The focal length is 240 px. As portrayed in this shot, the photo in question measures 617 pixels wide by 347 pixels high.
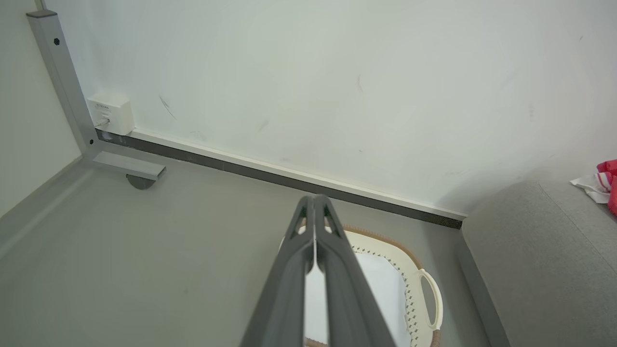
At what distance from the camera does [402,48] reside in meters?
0.50

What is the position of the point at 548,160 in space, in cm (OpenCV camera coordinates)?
(68.0, -6.6, 64.0)

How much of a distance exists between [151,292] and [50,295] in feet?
0.58

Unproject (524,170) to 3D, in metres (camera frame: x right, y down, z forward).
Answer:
(0.631, -0.039, 0.669)

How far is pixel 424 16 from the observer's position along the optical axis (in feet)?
1.51

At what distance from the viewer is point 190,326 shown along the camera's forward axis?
435 mm

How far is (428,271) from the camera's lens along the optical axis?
677 mm

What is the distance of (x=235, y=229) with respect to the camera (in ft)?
2.02

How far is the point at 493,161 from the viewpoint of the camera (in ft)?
2.17

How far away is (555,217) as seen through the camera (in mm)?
458

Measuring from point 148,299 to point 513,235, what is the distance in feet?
2.58

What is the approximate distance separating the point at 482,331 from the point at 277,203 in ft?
2.10

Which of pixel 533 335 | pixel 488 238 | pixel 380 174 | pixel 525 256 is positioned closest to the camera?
pixel 533 335

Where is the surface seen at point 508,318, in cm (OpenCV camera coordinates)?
(41.9, 28.4, 47.2)

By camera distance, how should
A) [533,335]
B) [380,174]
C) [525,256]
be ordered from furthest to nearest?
[380,174] > [525,256] > [533,335]

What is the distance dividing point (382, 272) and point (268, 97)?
19.93 inches

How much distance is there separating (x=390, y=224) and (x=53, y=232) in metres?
0.88

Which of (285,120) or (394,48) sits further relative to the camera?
(285,120)

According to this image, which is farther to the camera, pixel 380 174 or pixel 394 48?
pixel 380 174

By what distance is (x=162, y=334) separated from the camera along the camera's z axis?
41.5 centimetres

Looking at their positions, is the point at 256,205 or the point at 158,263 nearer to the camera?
the point at 158,263

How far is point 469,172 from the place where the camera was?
691 millimetres

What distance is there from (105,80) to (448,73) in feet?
2.81
